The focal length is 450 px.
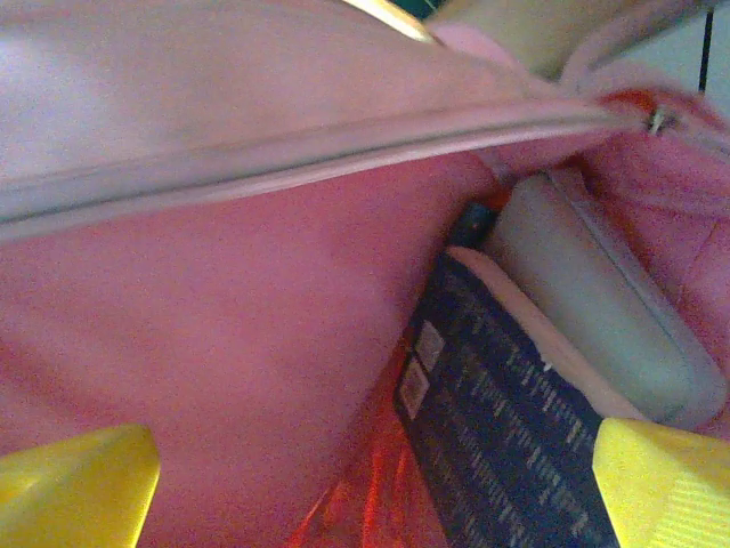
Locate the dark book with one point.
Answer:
(502, 434)

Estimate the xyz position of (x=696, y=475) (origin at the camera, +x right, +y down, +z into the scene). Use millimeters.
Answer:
(49, 29, 66)

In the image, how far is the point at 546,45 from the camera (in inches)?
14.99

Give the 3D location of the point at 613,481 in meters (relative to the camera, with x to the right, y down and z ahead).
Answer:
(0.048, 0.039, 0.086)

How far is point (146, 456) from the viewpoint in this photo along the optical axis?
0.296ft

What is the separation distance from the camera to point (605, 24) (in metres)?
0.345

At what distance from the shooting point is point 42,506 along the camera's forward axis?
6.3 cm

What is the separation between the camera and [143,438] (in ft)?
0.293

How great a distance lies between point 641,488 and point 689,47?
331mm

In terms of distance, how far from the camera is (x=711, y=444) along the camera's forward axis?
7.5cm

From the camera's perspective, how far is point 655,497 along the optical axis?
0.244ft

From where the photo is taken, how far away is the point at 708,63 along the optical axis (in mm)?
280
